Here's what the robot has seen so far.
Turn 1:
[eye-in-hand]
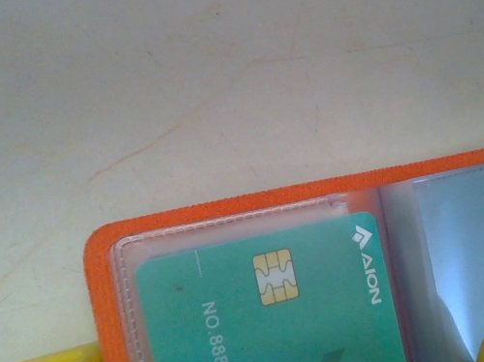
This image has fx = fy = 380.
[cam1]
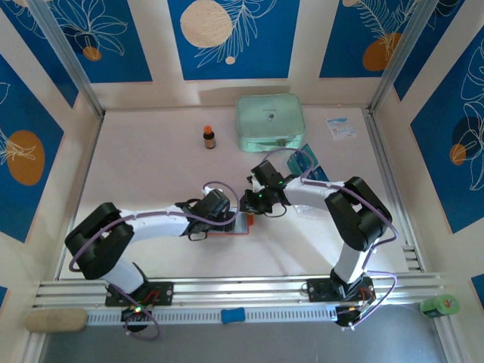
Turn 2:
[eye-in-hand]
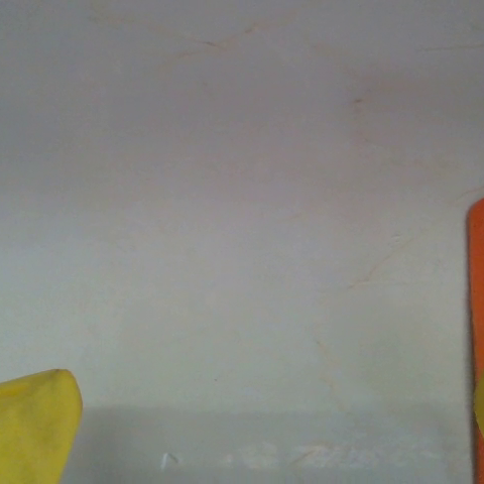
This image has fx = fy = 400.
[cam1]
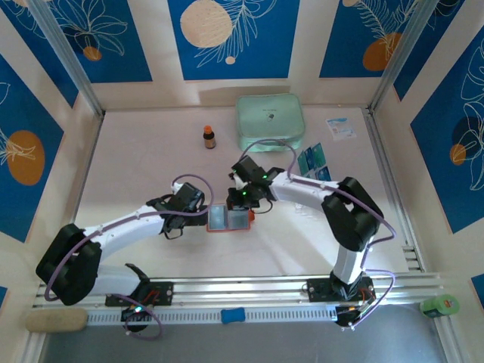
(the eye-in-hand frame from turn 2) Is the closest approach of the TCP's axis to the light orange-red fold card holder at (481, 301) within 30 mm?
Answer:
No
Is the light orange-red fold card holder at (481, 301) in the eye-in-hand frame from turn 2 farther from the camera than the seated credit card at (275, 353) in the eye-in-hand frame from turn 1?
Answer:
Yes
